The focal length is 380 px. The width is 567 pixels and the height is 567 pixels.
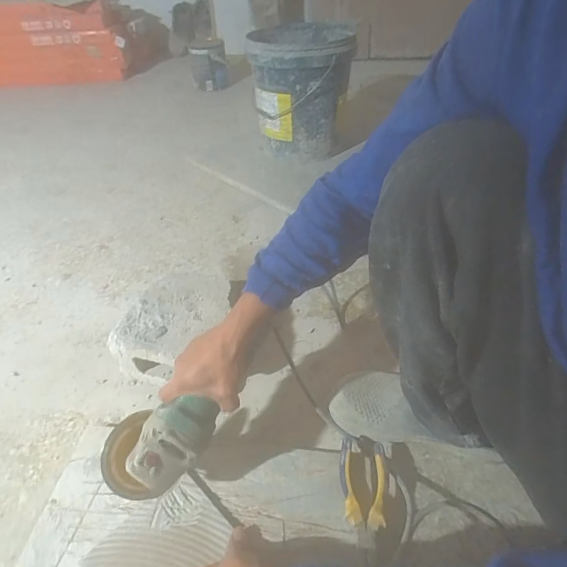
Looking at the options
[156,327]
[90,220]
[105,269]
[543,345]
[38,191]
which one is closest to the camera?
[543,345]

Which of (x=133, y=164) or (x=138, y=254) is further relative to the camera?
(x=133, y=164)

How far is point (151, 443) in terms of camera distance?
1.440ft

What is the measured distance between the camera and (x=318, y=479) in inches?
20.53

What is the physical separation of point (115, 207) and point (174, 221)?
0.633 feet

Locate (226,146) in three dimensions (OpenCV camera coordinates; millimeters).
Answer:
(-207, -498, 1399)

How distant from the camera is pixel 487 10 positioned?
24.8 centimetres

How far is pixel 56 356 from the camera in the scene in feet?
2.345

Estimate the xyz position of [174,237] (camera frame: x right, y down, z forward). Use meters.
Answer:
(-0.279, -0.118, 0.986)

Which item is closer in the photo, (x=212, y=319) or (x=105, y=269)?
(x=212, y=319)

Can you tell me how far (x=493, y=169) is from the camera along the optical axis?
24.6 centimetres

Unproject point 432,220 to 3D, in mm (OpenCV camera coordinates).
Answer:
(106, -45, 274)

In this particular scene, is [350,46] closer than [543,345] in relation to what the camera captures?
No

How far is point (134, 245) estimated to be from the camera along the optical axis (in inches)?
38.43

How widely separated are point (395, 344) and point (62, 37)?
2219mm

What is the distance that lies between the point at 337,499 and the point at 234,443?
165 millimetres

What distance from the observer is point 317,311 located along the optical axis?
782 mm

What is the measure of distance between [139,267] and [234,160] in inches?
22.02

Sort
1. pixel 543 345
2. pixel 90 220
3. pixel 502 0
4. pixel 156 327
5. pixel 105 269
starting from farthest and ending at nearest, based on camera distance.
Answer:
pixel 90 220 → pixel 105 269 → pixel 156 327 → pixel 543 345 → pixel 502 0

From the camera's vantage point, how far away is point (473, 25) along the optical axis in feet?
0.864

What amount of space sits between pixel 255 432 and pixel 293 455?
75 mm

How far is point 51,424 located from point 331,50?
1.058 metres

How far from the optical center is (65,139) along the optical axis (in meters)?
1.433
